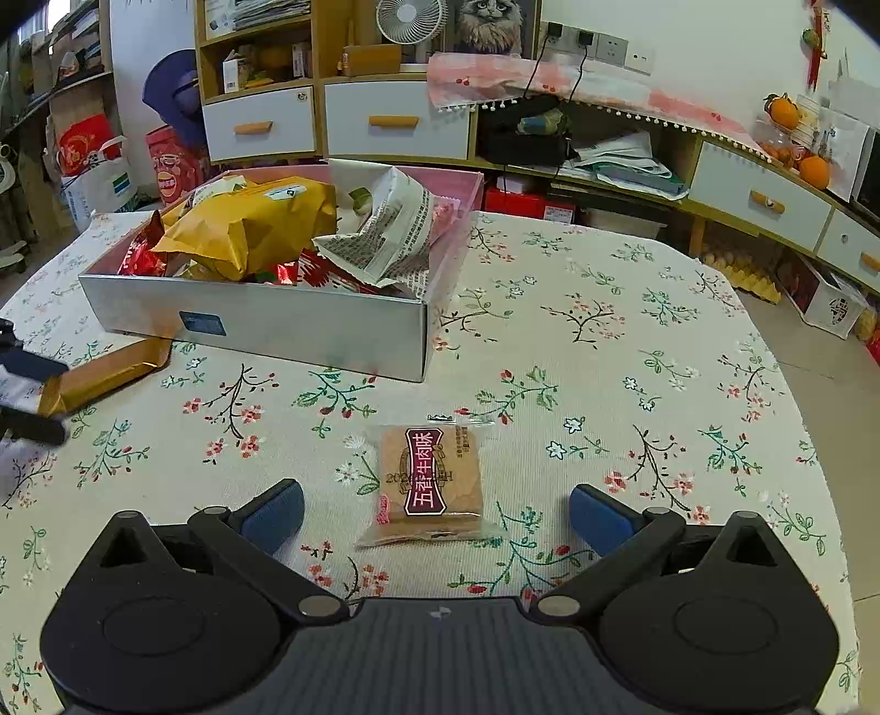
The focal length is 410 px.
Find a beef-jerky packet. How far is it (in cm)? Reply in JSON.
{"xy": [429, 465], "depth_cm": 14.1}
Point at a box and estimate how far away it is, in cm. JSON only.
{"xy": [374, 334], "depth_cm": 17.7}
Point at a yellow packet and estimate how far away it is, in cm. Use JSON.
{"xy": [242, 232], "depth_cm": 16.0}
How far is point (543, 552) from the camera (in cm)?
14.0
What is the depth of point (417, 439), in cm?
14.8
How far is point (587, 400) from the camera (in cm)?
19.3
